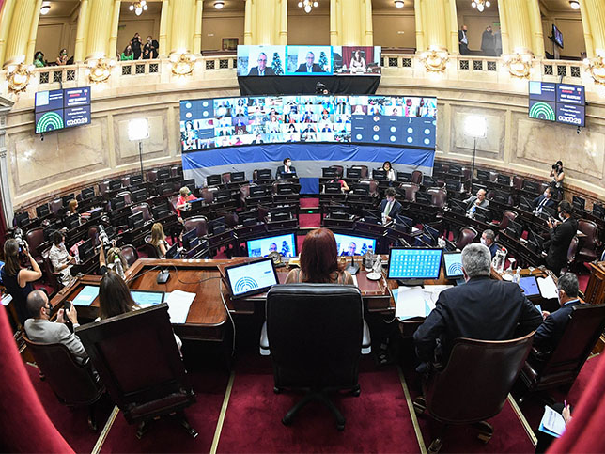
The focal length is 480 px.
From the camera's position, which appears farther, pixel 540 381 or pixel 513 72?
pixel 513 72

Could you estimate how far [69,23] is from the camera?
1971 cm

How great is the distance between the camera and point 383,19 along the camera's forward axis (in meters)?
20.6

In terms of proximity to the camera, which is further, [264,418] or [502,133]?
[502,133]

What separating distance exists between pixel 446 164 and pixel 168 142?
9050 millimetres

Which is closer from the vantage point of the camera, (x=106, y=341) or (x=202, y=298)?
(x=106, y=341)

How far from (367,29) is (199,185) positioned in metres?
7.86

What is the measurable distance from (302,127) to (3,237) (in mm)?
8614

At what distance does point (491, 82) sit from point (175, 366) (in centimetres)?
1389

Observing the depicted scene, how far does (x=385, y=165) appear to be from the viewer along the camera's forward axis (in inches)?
497

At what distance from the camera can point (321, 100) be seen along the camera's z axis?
15.0 metres

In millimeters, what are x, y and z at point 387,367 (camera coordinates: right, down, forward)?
(741, 1225, 4169)

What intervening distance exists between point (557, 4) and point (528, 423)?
19.5 meters

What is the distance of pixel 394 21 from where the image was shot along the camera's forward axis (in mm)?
20578

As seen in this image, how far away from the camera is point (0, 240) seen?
1054 cm

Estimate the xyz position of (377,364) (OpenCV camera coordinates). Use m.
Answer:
(0.66, 1.20, 4.21)

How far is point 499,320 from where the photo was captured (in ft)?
9.51

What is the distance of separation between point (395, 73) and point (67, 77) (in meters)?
9.93

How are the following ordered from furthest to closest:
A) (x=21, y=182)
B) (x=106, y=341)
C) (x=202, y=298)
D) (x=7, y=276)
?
(x=21, y=182) > (x=7, y=276) > (x=202, y=298) > (x=106, y=341)

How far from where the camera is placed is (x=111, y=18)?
605 inches

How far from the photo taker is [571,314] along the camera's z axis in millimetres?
3336

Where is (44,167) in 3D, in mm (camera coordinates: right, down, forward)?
(-6649, -1530, 12733)

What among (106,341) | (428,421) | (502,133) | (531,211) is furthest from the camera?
(502,133)
